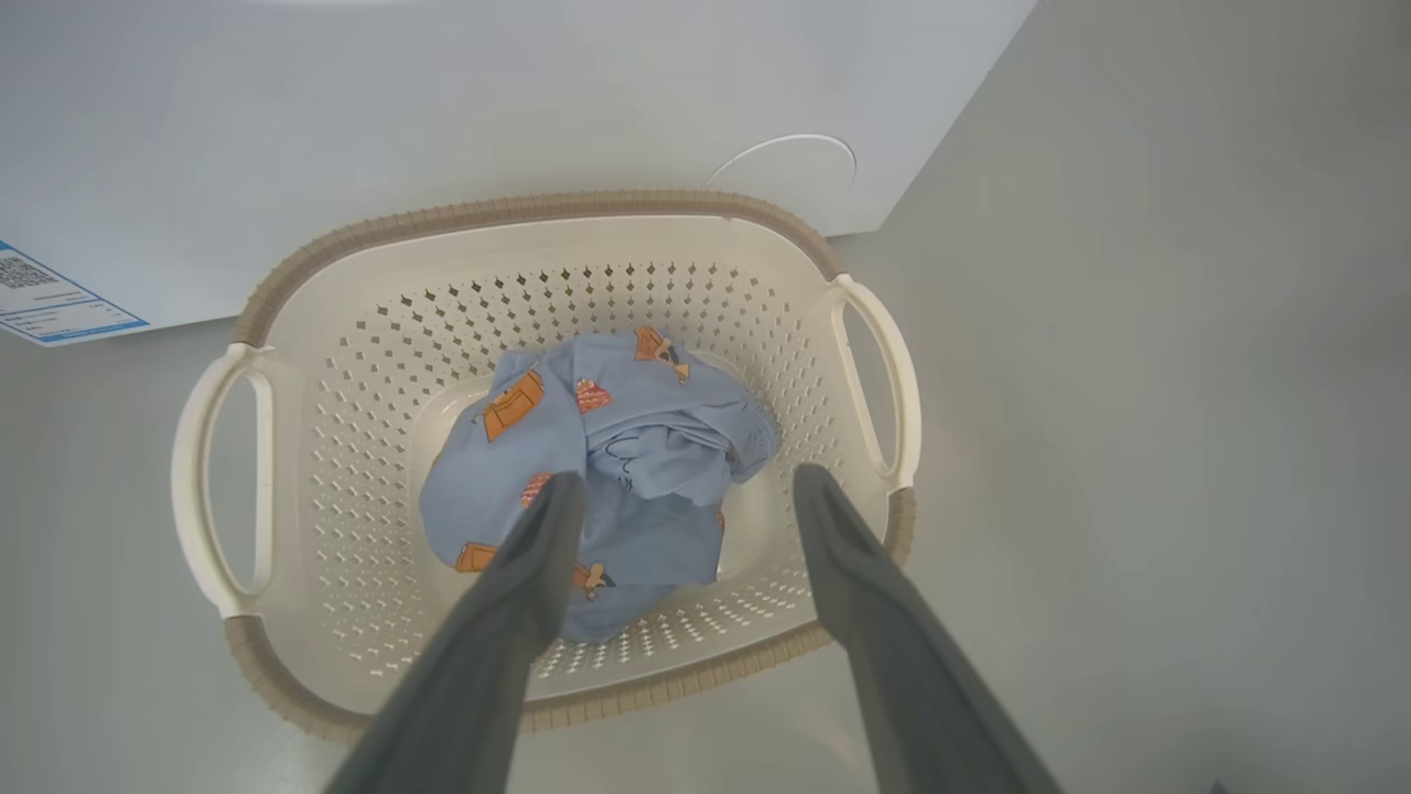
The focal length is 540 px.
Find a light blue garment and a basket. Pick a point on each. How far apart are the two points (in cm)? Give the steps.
Light blue garment: at (668, 437), depth ~ 25.7 cm
Basket: at (384, 318), depth ~ 27.4 cm
Offset in the image plane ~ 15.7 cm
Depth offset = 27.4 - 25.7 = 1.7 cm
Straight-line distance = sqrt(offset in the image plane**2 + depth offset**2) = sqrt(15.7**2 + 1.7**2) = 15.8 cm
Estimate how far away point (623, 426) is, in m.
0.25
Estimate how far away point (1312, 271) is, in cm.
51.4
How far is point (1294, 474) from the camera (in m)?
0.42
